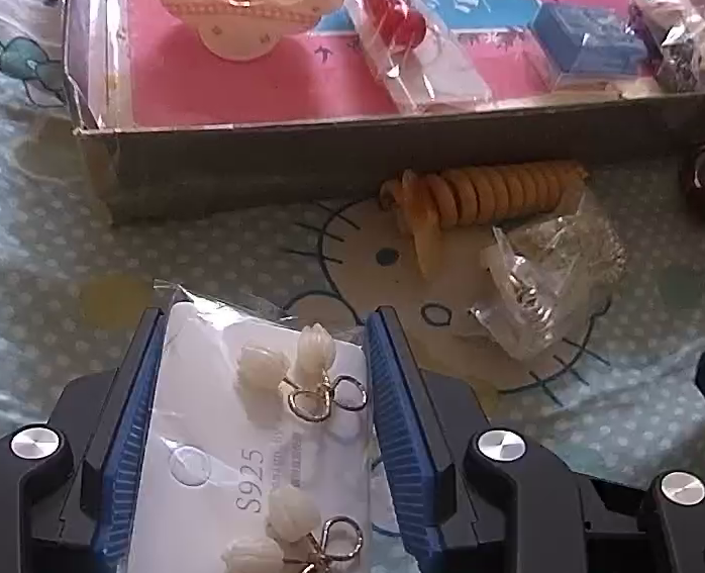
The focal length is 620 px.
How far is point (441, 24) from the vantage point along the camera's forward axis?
23.0cm

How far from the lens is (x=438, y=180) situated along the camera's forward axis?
184 mm

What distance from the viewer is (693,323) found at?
19.4cm

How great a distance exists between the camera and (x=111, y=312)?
157 mm

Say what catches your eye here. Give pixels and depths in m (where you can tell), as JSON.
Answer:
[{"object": "earring card", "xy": [257, 505], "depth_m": 0.101}, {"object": "orange coil hair tie", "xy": [489, 192]}, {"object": "crinkled plastic packet", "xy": [549, 283], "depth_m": 0.166}, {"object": "small blue case", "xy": [590, 40], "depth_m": 0.212}, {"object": "shallow box", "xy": [105, 101]}]

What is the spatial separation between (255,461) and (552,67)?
0.624ft

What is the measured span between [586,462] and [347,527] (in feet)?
0.288

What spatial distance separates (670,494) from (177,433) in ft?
0.257

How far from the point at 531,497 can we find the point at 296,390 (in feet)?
0.153

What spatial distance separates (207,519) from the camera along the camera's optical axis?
98 mm

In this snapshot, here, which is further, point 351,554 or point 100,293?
point 100,293

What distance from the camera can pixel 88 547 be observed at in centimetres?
6.6

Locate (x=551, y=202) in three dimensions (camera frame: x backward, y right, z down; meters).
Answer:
(-0.198, 0.066, -0.026)

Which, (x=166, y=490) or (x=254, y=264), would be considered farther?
(x=254, y=264)

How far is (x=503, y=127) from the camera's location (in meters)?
0.175

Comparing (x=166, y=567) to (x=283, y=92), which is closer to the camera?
(x=166, y=567)

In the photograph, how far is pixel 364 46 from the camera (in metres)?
0.212

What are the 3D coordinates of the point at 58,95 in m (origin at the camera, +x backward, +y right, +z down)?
(-0.193, -0.103, -0.065)
